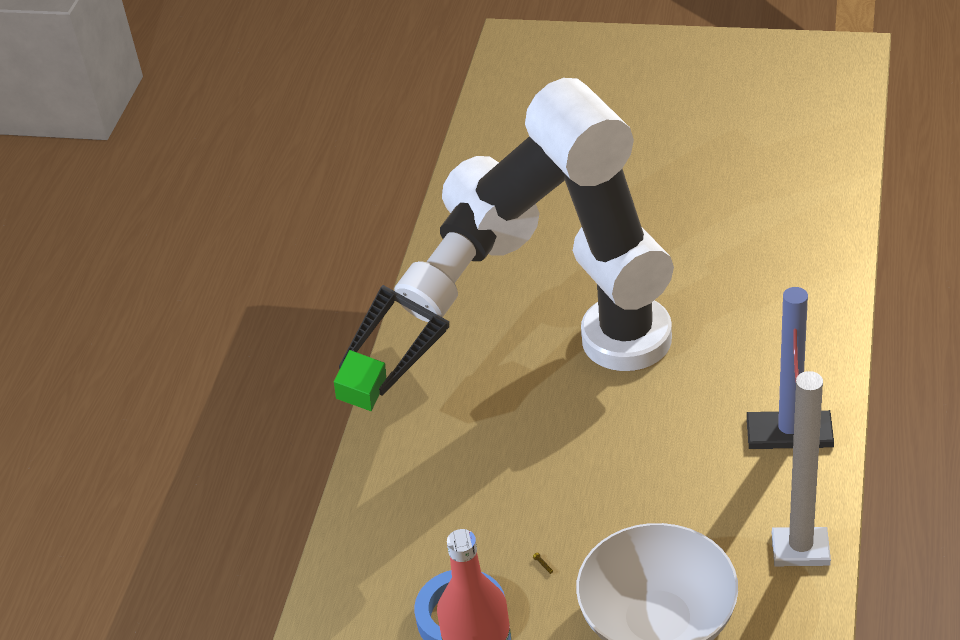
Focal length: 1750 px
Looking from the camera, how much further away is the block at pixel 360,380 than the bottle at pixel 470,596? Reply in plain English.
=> The front-to-back separation from the bottle at pixel 470,596 back to the block at pixel 360,380 is 1.1 ft.
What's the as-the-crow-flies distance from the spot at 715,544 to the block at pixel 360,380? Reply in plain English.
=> The estimated distance from the block at pixel 360,380 to the spot at 715,544 is 1.6 ft.
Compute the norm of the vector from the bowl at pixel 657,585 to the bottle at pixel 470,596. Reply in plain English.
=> The bowl at pixel 657,585 and the bottle at pixel 470,596 sit about 1.1 ft from each other.
